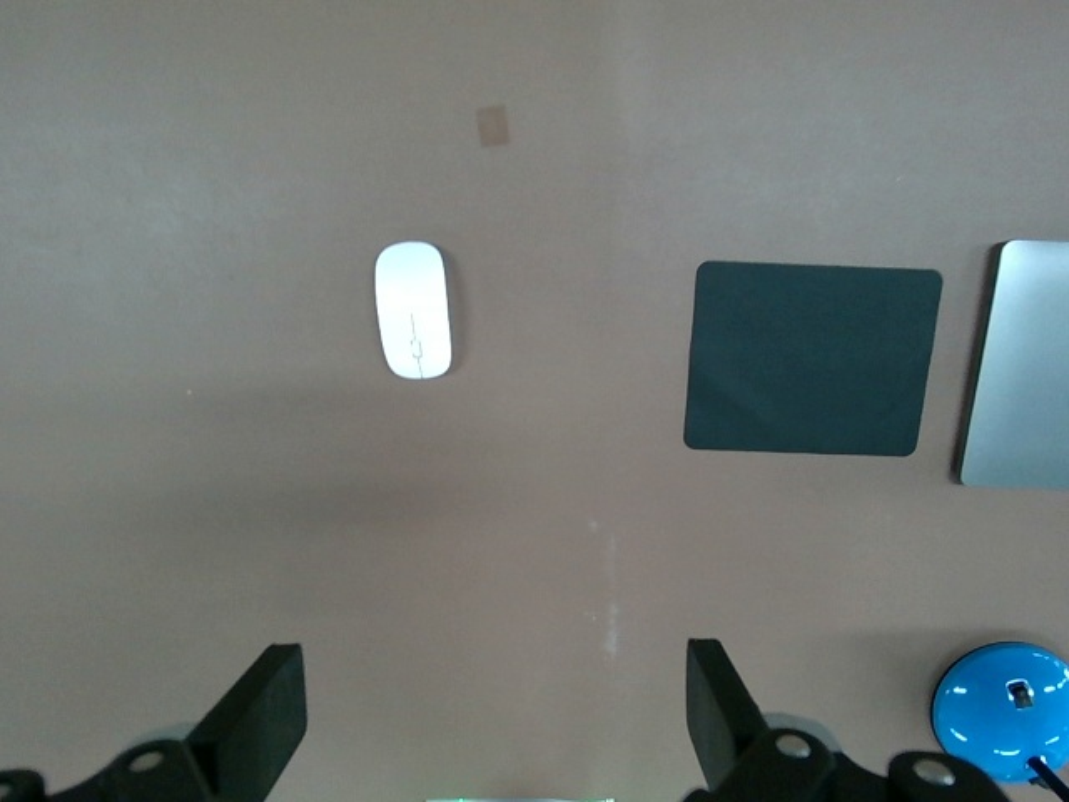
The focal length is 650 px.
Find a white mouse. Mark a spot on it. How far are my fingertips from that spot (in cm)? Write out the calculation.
Where the fingertips would meet: pixel (499, 653), depth ≈ 16.4 cm
White mouse: pixel (410, 268), depth ≈ 53.3 cm
Forward = object depth - fingertip depth = 53.3 - 16.4 = 36.9 cm
Right of the fingertips ≈ -9.6 cm
Down from the fingertips ≈ -17.7 cm
Straight-line distance = √(forward² + right² + down²) = √(36.9² + (-9.6)² + (-17.7)²) = 42.0 cm
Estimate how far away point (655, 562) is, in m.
0.600
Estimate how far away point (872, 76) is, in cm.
49.7
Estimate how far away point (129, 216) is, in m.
0.530
